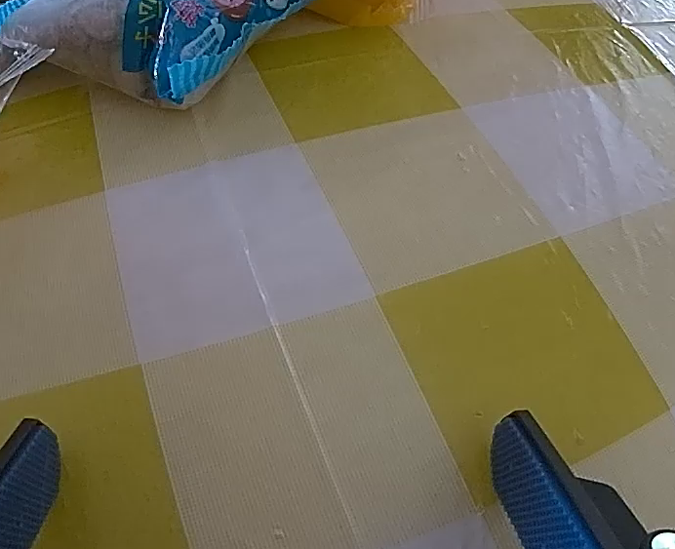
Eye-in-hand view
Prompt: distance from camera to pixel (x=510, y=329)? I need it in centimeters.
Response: Around 13.7cm.

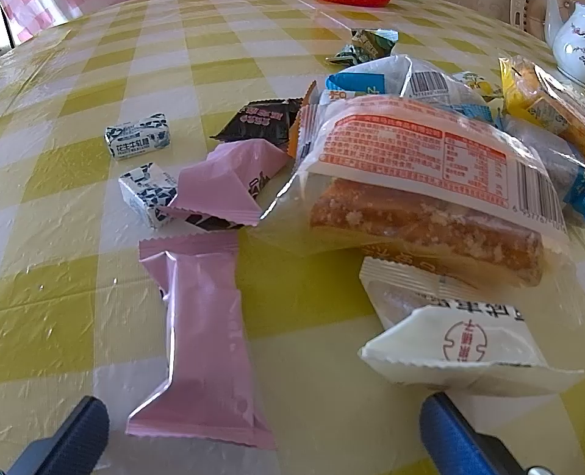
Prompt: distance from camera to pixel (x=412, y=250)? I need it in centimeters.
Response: Around 13.0cm.

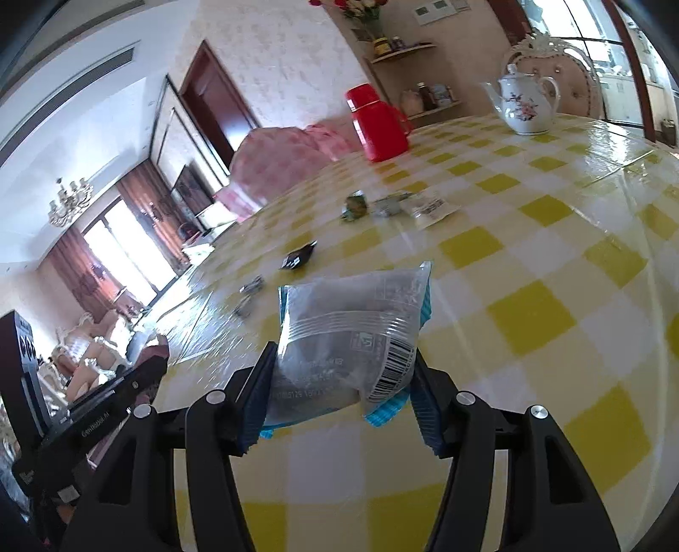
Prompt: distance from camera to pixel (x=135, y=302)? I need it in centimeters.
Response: Around 383.9cm.

